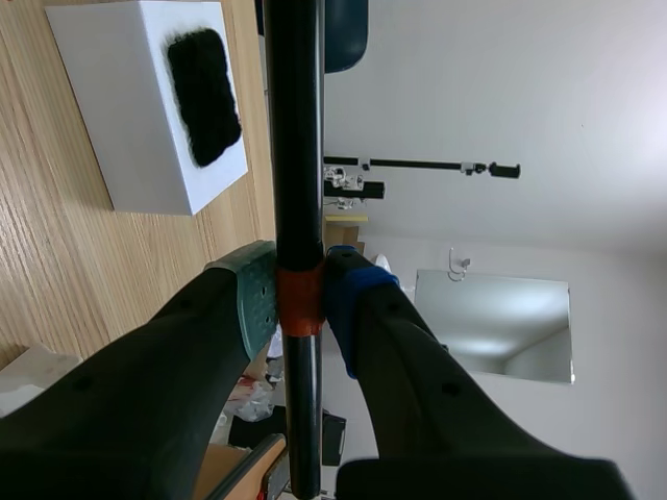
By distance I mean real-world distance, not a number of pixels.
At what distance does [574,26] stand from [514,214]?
1250 millimetres

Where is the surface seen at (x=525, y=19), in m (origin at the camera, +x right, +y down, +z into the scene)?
(0.577, -0.709, 1.251)

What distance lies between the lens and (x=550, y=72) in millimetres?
1419

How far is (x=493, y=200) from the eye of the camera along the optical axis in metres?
2.265

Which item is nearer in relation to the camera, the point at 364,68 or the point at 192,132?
the point at 192,132

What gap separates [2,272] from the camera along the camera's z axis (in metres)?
0.262

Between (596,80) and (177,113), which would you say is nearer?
(177,113)

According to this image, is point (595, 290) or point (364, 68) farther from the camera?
point (595, 290)

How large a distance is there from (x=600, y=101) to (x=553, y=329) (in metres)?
1.556

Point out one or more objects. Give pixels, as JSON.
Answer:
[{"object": "rod", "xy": [292, 126]}]

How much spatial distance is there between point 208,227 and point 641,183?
2117 mm

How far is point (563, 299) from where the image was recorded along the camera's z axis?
259.4 centimetres

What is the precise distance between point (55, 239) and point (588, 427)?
2.827 meters

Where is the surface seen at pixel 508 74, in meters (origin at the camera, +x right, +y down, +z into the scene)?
(0.607, -0.625, 1.460)

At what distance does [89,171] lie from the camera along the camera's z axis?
1.058ft

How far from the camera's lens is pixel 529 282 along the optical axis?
2661 mm

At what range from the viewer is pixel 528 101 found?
1.559m

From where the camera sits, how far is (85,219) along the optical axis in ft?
1.059
